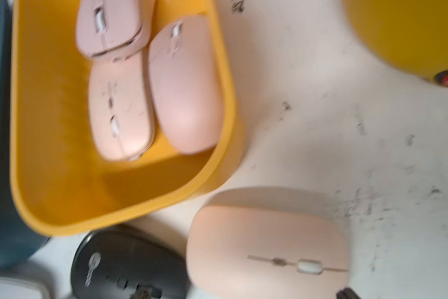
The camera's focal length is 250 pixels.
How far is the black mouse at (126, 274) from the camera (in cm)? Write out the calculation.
Physical span ≈ 8.8 cm
Endpoints: (74, 259), (186, 293)
Span in pixels = sqrt((186 - 74)^2 + (293 - 259)^2) = 117 px
Distance from the camera = focal length * physical span / span in pixels = 250 * 8.8 / 117 = 18.8 cm
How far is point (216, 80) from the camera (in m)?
0.179
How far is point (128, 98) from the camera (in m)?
0.208
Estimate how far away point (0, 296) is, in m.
0.208
